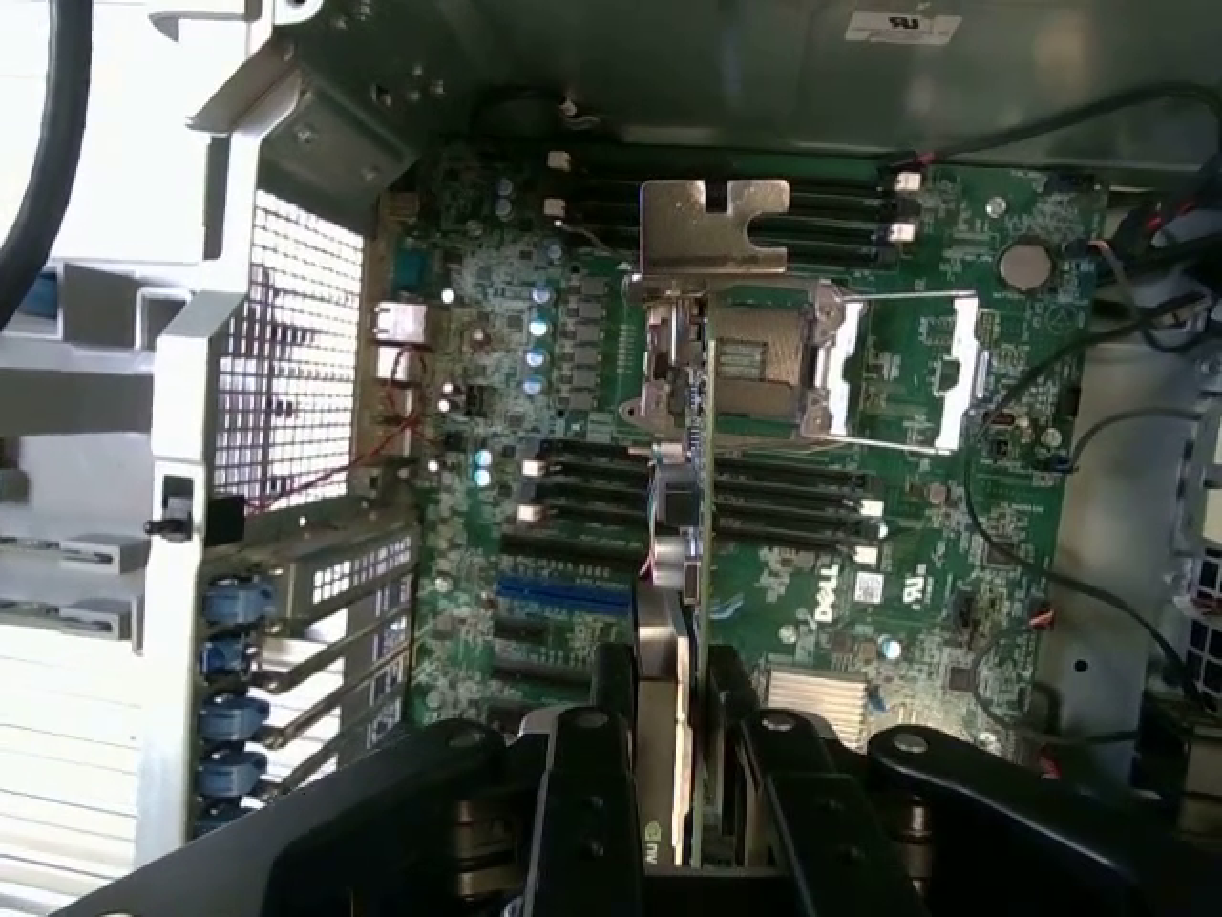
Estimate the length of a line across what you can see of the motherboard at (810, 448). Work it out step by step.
True size ≈ 28.1 cm
Edge pixels: (410, 430), (1053, 460)
Apparent size = √((1053 - 410)² + (460 - 430)²) = 644 px
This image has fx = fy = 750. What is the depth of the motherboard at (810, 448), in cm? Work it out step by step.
Distance = focal length · true size / apparent size = 750 · 28.1 / 644 = 32.7 cm
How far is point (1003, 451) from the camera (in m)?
0.312
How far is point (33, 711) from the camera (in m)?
0.428
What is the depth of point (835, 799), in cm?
8.7
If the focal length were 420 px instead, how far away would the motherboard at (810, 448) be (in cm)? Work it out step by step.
Distance = focal length · true size / apparent size = 420 · 28.1 / 644 = 18.3 cm
